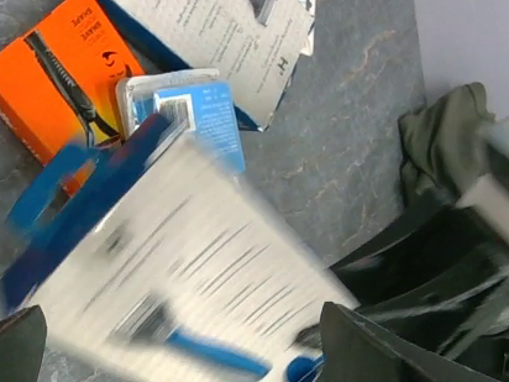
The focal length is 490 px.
With the least rotation, the arm should get the orange Gillette pack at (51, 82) off the edge of the image. Should the camera yaw left or right?
right
If the robot shifts sideways to the camera's left, does it go toward or away from the orange Gillette pack?
toward
